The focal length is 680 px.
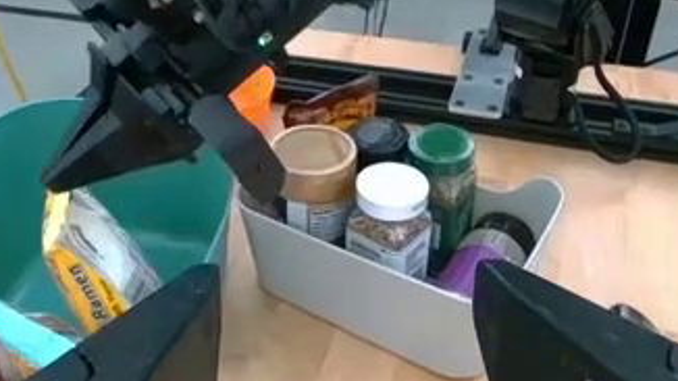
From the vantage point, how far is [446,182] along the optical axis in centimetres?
45.0

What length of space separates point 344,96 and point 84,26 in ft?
8.680

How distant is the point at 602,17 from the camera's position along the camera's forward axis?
1.908ft

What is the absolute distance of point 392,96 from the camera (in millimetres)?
689

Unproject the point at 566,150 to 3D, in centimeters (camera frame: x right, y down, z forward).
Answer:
(20.8, -3.7, 63.8)

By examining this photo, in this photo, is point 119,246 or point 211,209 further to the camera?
point 211,209

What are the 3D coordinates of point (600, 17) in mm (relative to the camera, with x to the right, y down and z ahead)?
(217, -145, 579)

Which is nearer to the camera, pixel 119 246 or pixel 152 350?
pixel 152 350

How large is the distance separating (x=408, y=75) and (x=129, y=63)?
16.26 inches

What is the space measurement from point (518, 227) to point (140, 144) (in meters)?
0.271

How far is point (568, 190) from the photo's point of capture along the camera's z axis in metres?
0.591

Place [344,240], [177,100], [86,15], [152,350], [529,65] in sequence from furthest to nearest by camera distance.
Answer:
[529,65] → [344,240] → [86,15] → [177,100] → [152,350]

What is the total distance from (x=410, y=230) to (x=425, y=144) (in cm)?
6.6

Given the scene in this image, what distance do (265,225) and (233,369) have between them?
9.6 cm

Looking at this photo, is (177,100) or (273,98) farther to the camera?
(273,98)

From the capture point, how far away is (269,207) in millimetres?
459

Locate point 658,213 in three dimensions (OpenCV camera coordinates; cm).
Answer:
(25.7, 1.8, 56.8)

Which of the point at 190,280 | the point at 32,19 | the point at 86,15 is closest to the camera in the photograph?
the point at 190,280

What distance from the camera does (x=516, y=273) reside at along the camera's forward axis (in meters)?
0.102

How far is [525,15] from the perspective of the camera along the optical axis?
22.25 inches

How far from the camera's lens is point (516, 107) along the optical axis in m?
0.658

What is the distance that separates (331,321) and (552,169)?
26.5 cm

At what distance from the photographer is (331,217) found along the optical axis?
43.9 cm
